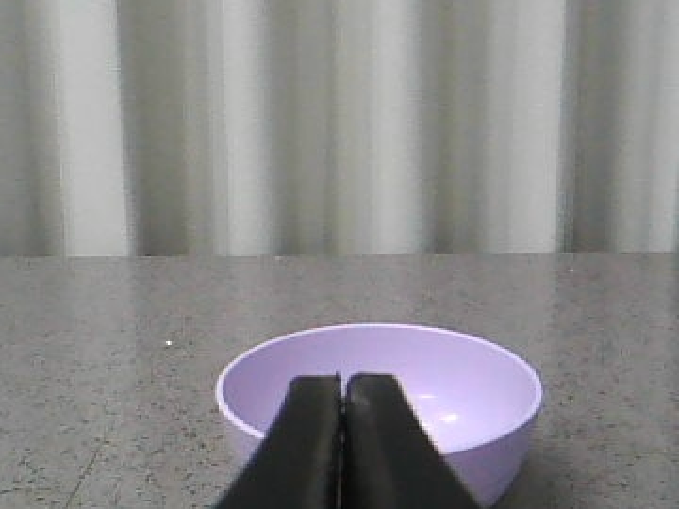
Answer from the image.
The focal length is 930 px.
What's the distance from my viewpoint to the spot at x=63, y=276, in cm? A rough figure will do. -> Approximately 74 cm.
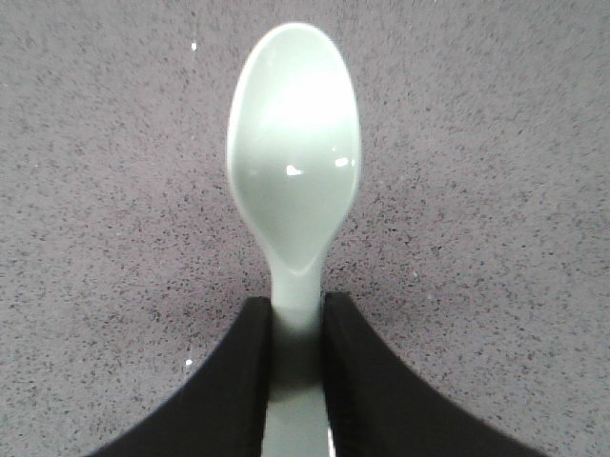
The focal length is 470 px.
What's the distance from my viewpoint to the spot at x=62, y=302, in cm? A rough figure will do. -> Approximately 32 cm.
